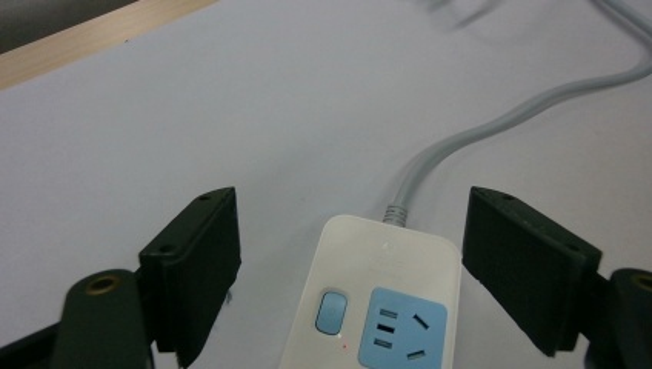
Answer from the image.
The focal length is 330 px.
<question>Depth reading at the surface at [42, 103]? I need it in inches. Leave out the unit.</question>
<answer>10.6</answer>
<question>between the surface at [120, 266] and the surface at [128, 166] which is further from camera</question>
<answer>surface at [128, 166]</answer>
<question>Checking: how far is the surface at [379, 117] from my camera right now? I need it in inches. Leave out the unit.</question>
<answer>9.8</answer>
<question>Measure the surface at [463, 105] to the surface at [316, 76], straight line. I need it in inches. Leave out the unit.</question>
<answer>4.6</answer>
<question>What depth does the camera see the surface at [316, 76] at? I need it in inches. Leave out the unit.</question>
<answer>10.8</answer>
